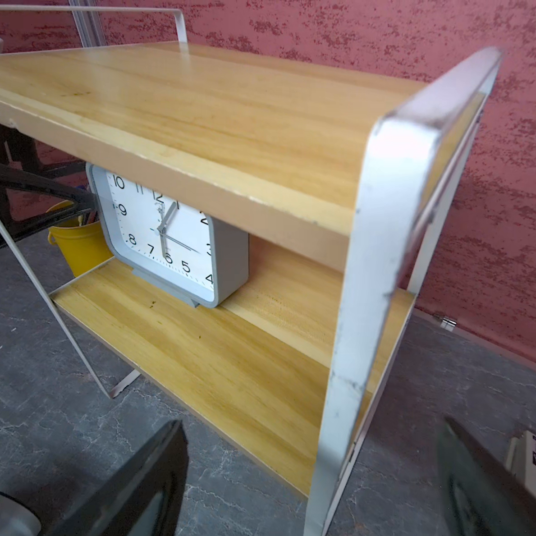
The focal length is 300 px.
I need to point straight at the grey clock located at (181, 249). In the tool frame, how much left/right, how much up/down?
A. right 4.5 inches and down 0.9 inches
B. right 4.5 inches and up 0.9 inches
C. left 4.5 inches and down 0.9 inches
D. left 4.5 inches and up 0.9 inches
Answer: C
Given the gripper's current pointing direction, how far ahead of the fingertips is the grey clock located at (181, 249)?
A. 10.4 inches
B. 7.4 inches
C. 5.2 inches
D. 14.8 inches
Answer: B
